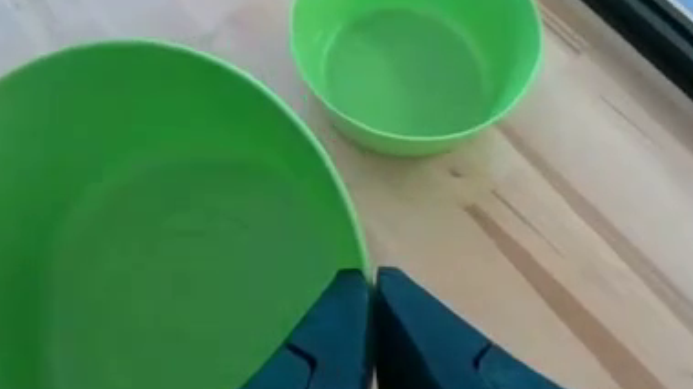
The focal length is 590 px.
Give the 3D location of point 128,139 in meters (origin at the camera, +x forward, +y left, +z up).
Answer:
(0.147, 0.055, 0.014)

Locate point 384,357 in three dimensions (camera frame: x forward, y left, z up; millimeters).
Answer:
(88, -6, -24)

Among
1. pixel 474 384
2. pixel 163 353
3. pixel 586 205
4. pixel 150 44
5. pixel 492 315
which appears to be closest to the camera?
pixel 474 384

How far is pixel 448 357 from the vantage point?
72 millimetres

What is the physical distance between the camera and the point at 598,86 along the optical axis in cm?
32.2

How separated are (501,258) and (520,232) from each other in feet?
0.054

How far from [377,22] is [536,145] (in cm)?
10.8

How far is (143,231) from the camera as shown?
152 millimetres

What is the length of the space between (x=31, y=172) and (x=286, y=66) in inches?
7.55

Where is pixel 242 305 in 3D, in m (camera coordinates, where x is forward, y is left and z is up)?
(0.146, 0.026, -0.028)

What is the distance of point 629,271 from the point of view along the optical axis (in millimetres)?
287

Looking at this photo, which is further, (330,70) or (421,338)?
(330,70)

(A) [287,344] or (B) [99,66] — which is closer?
(A) [287,344]

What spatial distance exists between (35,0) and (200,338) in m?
0.268

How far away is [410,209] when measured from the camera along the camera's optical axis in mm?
293

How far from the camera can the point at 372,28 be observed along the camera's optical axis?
32.5cm

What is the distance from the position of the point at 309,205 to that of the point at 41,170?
6.8cm

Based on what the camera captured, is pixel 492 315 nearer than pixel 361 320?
No

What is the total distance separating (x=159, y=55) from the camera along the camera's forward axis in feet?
0.410

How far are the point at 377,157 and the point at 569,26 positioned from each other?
137mm

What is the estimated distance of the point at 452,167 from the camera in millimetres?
302

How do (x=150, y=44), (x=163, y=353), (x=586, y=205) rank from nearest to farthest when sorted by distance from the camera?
(x=150, y=44) < (x=163, y=353) < (x=586, y=205)

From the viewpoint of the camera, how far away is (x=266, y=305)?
145mm
